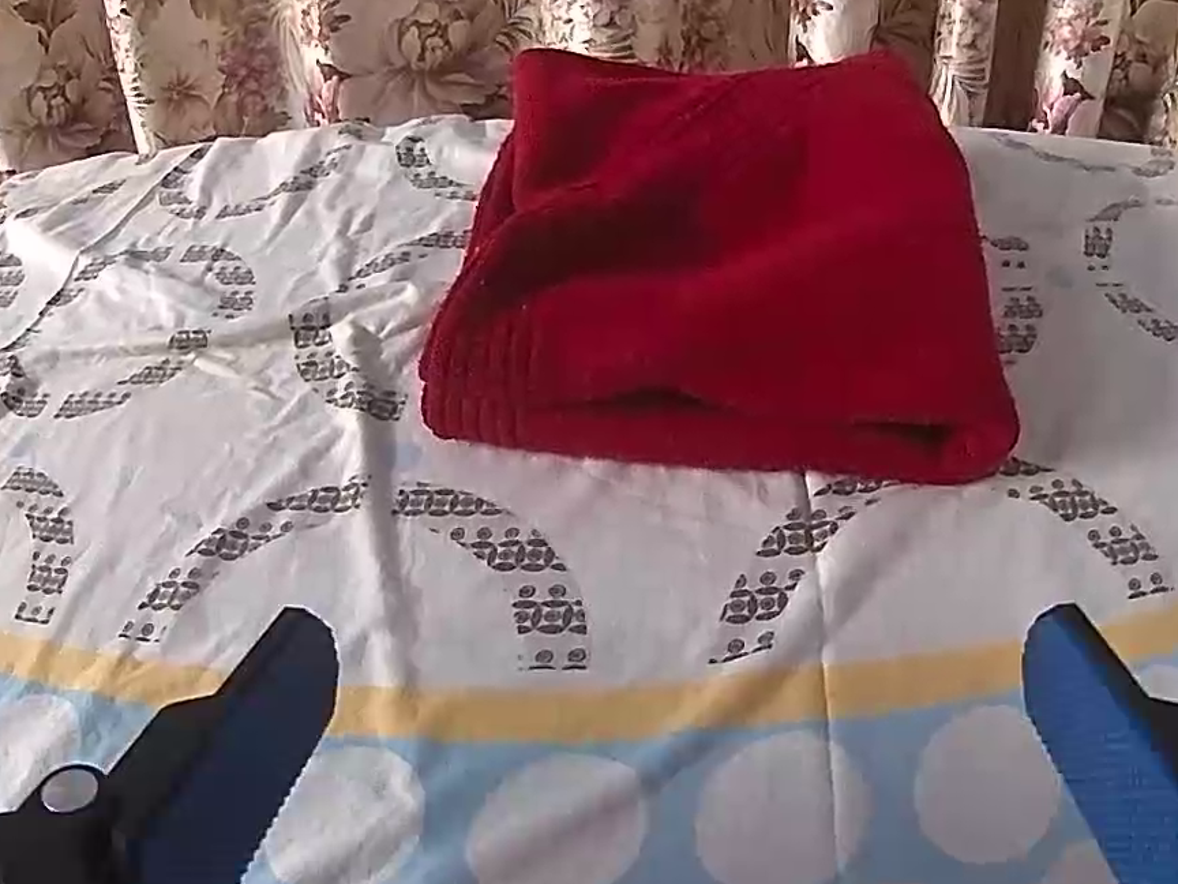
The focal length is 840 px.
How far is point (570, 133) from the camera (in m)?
0.36
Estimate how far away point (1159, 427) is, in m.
0.31
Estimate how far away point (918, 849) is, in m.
0.19
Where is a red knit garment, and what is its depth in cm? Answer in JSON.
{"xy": [720, 287], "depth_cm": 29.0}
